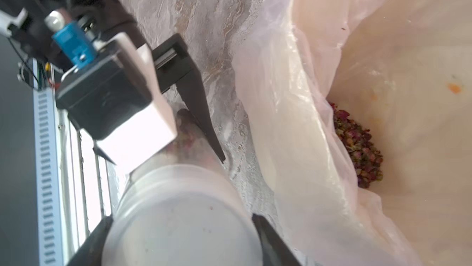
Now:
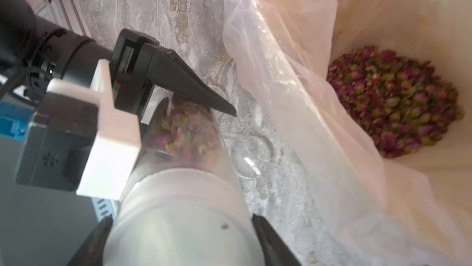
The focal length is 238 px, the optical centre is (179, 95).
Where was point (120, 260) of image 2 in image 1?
moved
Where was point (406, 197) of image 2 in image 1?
[367, 207]
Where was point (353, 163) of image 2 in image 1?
[338, 172]
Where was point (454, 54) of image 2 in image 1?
[388, 129]
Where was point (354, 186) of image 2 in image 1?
[334, 190]
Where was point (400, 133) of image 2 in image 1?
hidden
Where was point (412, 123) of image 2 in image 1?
hidden
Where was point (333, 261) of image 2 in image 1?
out of view
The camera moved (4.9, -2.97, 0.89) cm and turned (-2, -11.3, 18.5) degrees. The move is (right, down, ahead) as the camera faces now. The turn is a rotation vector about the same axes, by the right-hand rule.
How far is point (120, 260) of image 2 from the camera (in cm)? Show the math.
In image 1: it moved, so can't triangulate
Estimated depth ≈ 7.5 cm
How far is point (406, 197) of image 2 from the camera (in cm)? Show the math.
In image 1: (367, 207)
Lens distortion: small, but non-square pixels can throw off triangulation
Estimated depth ≈ 11.3 cm
